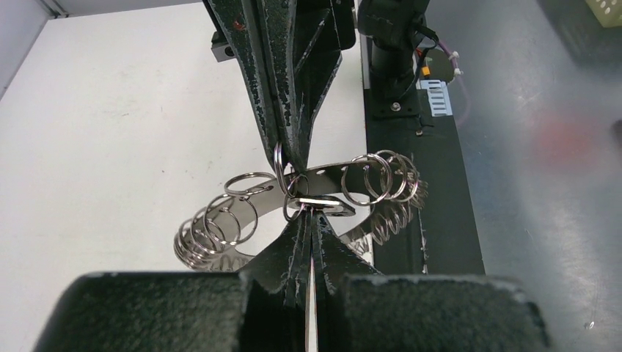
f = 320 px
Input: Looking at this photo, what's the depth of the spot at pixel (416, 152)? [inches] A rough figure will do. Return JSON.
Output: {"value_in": 17}
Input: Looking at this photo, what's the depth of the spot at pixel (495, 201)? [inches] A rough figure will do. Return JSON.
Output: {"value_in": 16}
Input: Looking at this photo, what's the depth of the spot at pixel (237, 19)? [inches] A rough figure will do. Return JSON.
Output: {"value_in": 4}
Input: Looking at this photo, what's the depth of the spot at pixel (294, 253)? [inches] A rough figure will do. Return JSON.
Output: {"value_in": 4}
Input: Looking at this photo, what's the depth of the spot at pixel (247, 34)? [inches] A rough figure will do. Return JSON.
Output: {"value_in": 4}
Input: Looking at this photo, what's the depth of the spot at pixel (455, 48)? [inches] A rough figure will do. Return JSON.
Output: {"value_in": 20}
